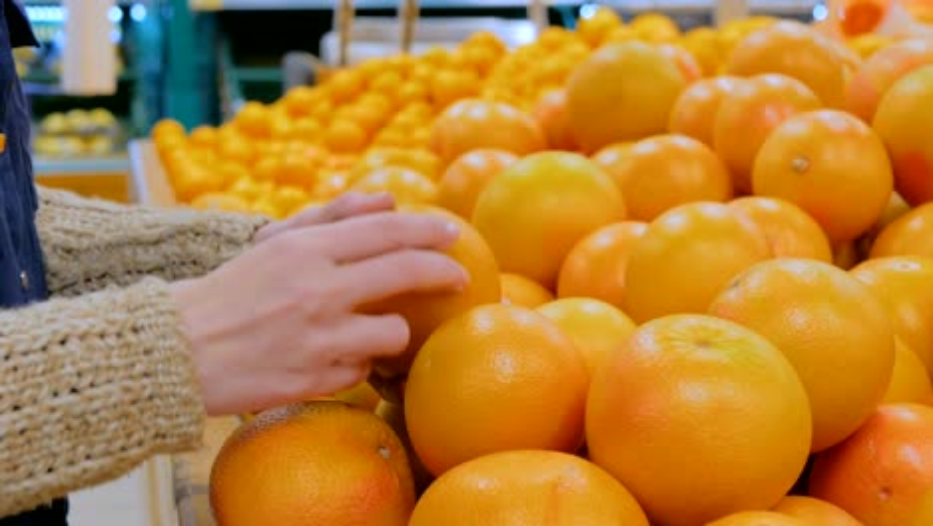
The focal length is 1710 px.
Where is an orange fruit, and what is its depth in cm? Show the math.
Position in the image: (818, 335)
Edges: (760, 263), (876, 405)
Span in the image = √((876 - 760)² + (405 - 263)²) = 183 px
True span ≈ 10.0 cm
Distance = focal length · true span / span in the image = 1710 · 10.0 / 183 = 93.4 cm
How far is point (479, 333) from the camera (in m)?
0.941
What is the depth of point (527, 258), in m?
1.192
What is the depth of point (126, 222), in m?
1.206
